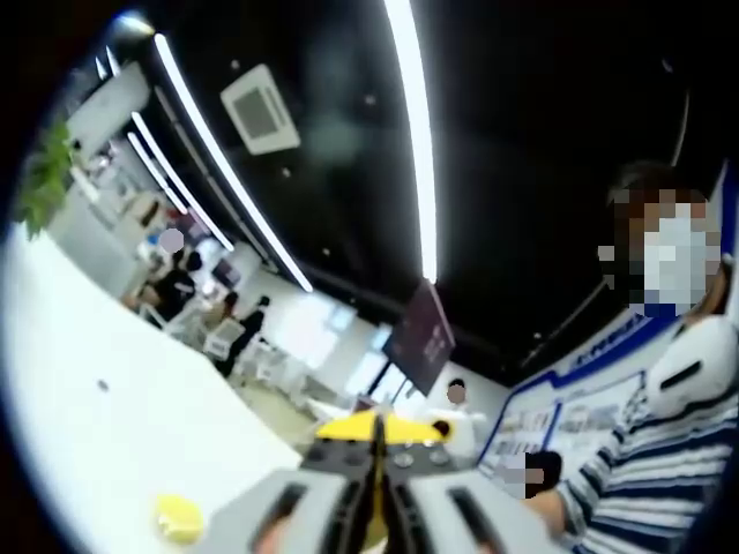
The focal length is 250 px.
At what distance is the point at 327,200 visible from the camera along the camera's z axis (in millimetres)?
2771

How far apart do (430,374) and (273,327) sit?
14.476 ft

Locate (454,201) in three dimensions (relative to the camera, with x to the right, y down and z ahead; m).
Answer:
(0.675, -0.903, 1.972)

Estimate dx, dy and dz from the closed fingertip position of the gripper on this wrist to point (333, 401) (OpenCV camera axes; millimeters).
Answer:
(-805, 1689, 3823)

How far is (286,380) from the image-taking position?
161.59 inches

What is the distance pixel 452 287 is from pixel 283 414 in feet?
10.008

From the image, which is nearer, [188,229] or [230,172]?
[188,229]

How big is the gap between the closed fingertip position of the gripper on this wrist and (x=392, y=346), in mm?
725

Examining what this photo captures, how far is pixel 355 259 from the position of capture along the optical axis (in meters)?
3.663

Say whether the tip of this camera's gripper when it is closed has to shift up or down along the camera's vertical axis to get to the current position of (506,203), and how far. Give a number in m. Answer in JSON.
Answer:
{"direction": "up", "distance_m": 0.868}

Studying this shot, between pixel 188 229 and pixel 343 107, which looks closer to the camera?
pixel 343 107

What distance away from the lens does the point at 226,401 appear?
0.727 m

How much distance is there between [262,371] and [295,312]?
234.3 cm

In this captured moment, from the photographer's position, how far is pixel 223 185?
3.591 metres

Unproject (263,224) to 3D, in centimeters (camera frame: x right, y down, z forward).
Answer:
(-205.2, -137.5, 380.4)

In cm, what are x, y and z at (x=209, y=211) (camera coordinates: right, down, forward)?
(-394.0, -209.3, 432.1)

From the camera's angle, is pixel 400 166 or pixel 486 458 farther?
pixel 486 458

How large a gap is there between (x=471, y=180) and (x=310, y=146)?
1.652 metres

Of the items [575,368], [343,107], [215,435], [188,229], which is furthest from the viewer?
[188,229]

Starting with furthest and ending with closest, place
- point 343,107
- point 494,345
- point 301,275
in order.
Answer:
point 301,275, point 494,345, point 343,107

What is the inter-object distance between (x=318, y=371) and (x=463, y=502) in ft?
15.069

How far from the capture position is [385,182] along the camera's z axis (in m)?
2.174

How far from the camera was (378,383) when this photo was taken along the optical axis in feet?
3.362

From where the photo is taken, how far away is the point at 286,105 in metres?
1.402

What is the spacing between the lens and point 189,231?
88.66 inches

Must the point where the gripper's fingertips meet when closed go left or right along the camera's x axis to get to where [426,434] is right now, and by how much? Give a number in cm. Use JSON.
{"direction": "right", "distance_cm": 1.9}

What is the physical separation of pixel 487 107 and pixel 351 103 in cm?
107.0
